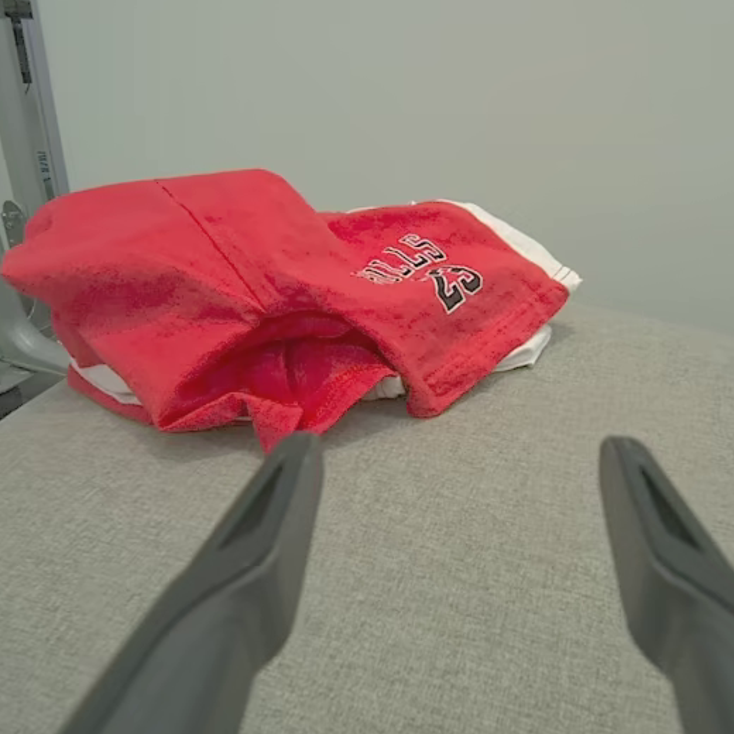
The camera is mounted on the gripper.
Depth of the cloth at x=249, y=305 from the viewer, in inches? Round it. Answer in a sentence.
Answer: The camera sees the cloth at x=249, y=305 at a depth of 12 inches.
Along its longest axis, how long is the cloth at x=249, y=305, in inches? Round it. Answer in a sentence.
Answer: At full length, the cloth at x=249, y=305 measures close to 11 inches.
